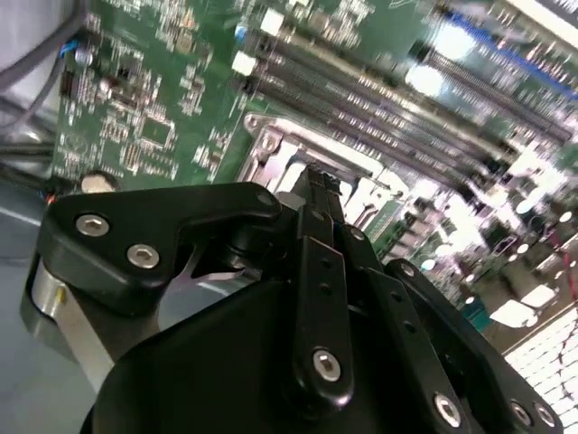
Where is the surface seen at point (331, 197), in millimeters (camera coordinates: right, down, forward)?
(18, -7, 144)

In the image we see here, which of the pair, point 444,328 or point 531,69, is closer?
point 444,328

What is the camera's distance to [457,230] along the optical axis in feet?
0.710

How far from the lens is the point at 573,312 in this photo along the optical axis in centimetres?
20.6

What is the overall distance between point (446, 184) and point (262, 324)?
0.166 meters

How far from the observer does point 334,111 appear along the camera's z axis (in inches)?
7.19

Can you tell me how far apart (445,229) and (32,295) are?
0.697 ft

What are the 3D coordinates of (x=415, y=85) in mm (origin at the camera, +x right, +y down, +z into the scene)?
(63, -64, 175)

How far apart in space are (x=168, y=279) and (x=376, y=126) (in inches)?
5.80

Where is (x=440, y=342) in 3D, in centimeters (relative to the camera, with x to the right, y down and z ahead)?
(4.2, 3.5, 9.8)

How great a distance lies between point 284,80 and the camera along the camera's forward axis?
0.174 m

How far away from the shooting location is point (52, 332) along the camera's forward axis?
0.257 feet

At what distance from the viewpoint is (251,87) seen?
169mm

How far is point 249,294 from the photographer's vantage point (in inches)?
3.20

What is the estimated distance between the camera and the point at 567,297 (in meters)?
0.210

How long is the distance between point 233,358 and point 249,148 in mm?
146

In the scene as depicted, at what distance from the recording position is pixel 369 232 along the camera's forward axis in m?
0.227

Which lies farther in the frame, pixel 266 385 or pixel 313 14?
pixel 313 14

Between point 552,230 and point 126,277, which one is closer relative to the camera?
point 126,277

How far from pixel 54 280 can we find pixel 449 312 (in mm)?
101

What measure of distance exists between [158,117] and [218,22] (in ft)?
0.194

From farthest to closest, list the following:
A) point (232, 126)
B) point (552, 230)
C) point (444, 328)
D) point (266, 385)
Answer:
point (552, 230) > point (232, 126) > point (444, 328) > point (266, 385)

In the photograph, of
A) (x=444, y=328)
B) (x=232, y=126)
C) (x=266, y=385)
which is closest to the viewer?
(x=266, y=385)
